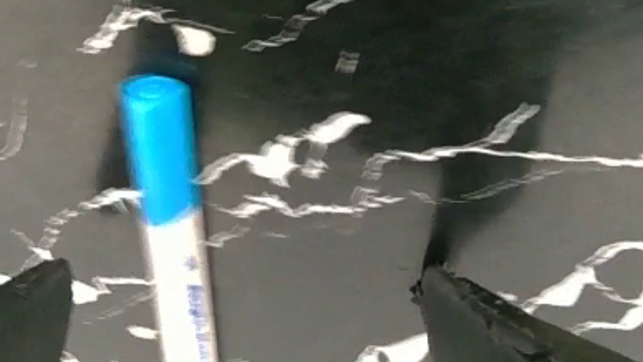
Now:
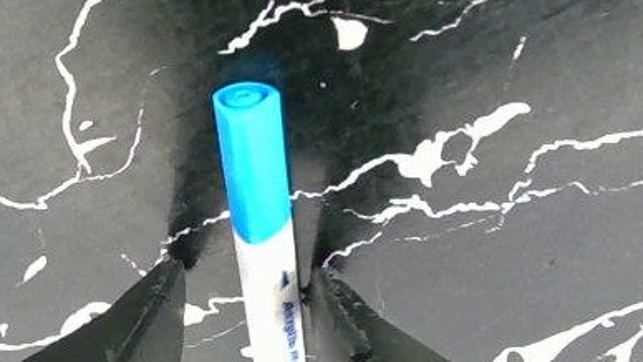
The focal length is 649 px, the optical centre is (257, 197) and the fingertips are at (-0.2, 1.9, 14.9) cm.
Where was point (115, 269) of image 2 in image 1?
[11, 245]
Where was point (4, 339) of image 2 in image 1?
out of view
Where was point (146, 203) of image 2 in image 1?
[35, 186]
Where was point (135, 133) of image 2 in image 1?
[20, 121]
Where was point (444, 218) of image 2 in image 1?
[303, 218]
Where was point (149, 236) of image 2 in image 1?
[40, 216]
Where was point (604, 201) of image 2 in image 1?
[446, 212]
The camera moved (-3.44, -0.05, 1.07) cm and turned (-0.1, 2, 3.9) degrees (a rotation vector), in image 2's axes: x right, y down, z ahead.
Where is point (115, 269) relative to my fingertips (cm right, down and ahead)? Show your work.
In image 1: (11, 245)
Lens distortion: small
Corrected for the turn = (11, 245) rotated by (0.1, -2, -3.9) degrees = (-11, 262)
Disparity in x = -11 - 115 = -126 px
Pixels from centre = -11 - 257 = -268 px
Depth = (focal length · move right - pixels from centre · move ahead) / disparity = (649 · (-3.44) - (-268) · 1.07) / (-126) = (-2232.56 - (-286.76)) / (-126) = -1945.8 / (-126) = 15.4 cm
Right of the camera = (x - centre x) · depth / focal length = (115 - 257) · 15.4 / 649 = -3.4 cm
Down from the camera = (y - centre y) · depth / focal length = (269 - 197) · 15.4 / 649 = 1.7 cm
Offset = (right, down, depth) - fingertips = (-3.4, 1.7, 15.4) - (-0.2, 1.9, 14.9) = (-3.2, -0.2, 0.5) cm
Would closing now pinch that exact spot? maybe
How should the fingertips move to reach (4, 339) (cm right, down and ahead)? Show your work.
In image 1: out of view, so can't triangulate
Depth ≈ 17.7 cm
Right of the camera = (x - centre x) · depth / focal length = (4 - 257) · 17.7 / 649 = -6.9 cm
Down from the camera = (y - centre y) · depth / focal length = (339 - 197) · 17.7 / 649 = 3.9 cm
Offset = (right, down, depth) - fingertips = (-6.9, 3.9, 17.7) - (-0.2, 1.9, 14.9) = (-6.7, 2.0, 2.8) cm
Would closing now pinch that exact spot? no
